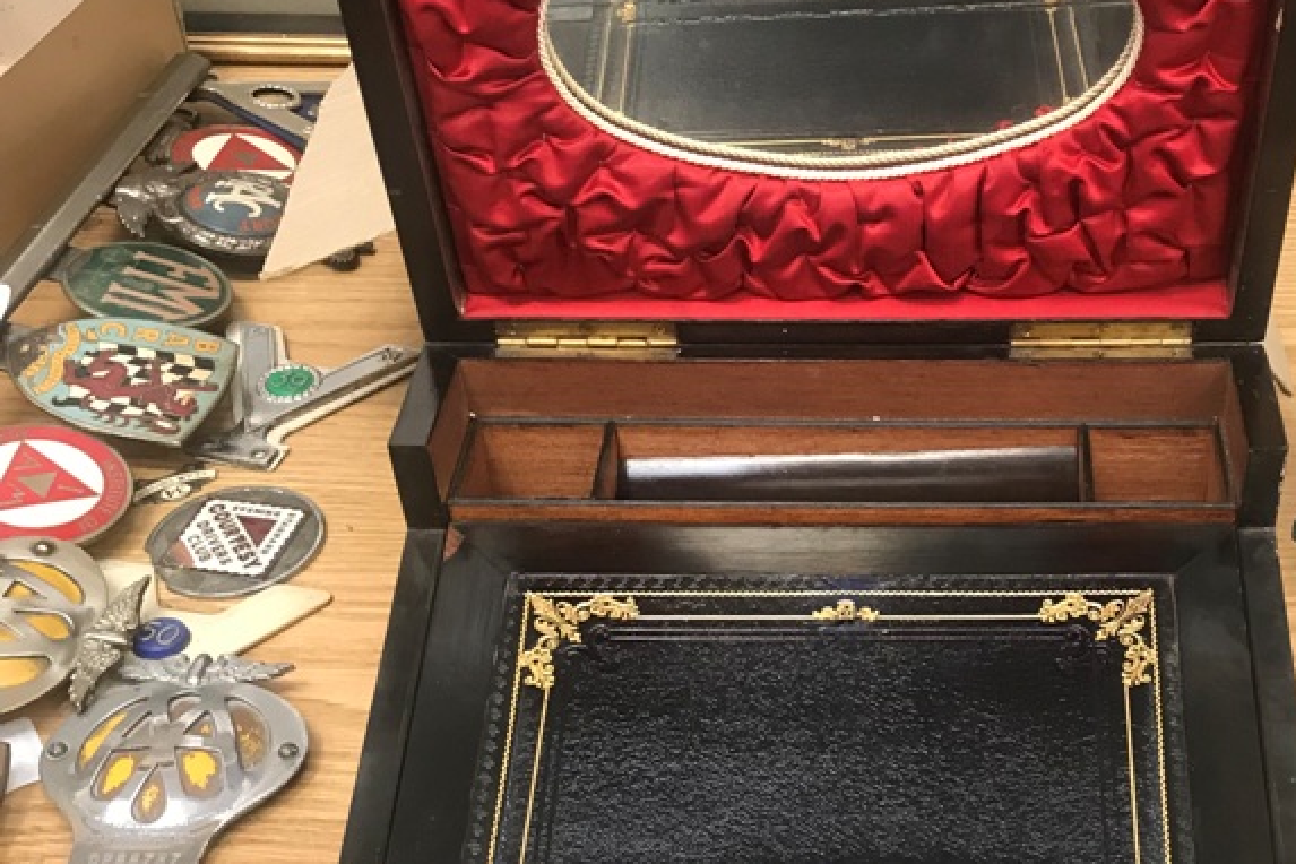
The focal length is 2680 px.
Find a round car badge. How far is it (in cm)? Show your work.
Position in the image: (234, 543)
Endpoints: (152, 562), (324, 521)
Apparent size = √((324 − 152)² + (562 − 521)²) = 177 px
True size ≈ 5.6 cm
Depth = focal length × true size ÷ apparent size = 2680 × 5.6 ÷ 177 = 84.8 cm
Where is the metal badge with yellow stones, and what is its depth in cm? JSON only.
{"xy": [163, 785], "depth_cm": 78.4}
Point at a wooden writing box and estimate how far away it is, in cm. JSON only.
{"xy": [822, 618], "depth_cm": 78.3}
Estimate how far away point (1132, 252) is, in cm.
82.2
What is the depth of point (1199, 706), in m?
0.76
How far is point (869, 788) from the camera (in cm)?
74.7
